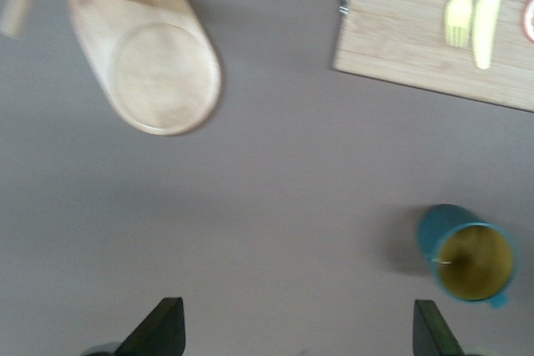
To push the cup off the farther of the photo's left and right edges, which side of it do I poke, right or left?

right

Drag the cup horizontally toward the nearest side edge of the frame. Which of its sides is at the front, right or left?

right

